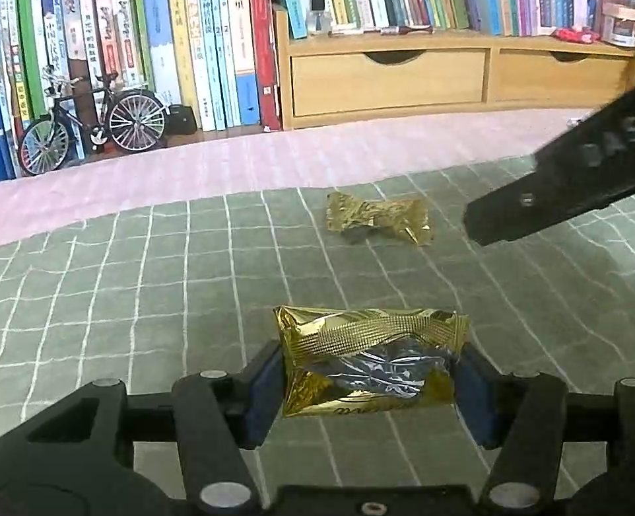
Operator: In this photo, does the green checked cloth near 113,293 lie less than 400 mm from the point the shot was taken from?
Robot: yes
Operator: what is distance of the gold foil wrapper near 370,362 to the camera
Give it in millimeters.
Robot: 137 mm from the camera.
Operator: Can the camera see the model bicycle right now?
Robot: yes
